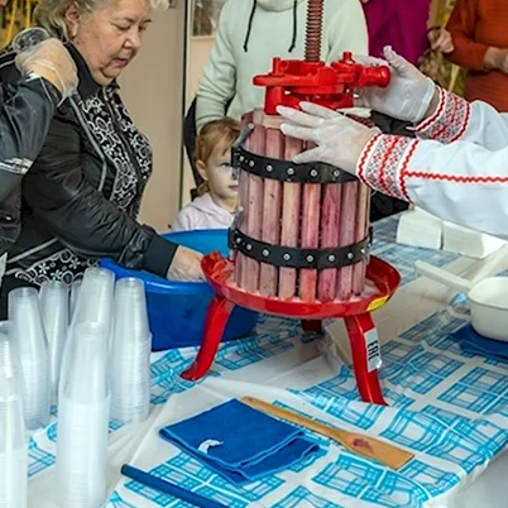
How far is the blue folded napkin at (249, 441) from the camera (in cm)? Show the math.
Edges: (159, 431), (319, 450)
Physical size ≈ 21.5 cm
Size in pixels = √((319 − 159)² + (450 − 431)²) = 161 px
Focal length ≈ 920 px
Depth = focal length × physical size / size in pixels = 920 × 21.5 / 161 = 122.9 cm
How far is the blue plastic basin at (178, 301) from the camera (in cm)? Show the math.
Edges: (113, 273), (228, 233)
Physical size ≈ 20.6 cm
Size in pixels = √((228 − 113)² + (273 − 233)²) = 122 px
Depth = focal length × physical size / size in pixels = 920 × 20.6 / 122 = 155.3 cm
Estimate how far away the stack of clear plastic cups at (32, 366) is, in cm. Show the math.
Edges: (19, 288), (42, 426)
Physical size ≈ 18.7 cm
Size in pixels = √((42 − 19)² + (426 − 288)²) = 140 px
Depth = focal length × physical size / size in pixels = 920 × 18.7 / 140 = 122.9 cm
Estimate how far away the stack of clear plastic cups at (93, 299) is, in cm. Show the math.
Edges: (97, 266), (107, 340)
Physical size ≈ 10.3 cm
Size in pixels = √((107 − 97)² + (340 − 266)²) = 75 px
Depth = focal length × physical size / size in pixels = 920 × 10.3 / 75 = 126.3 cm
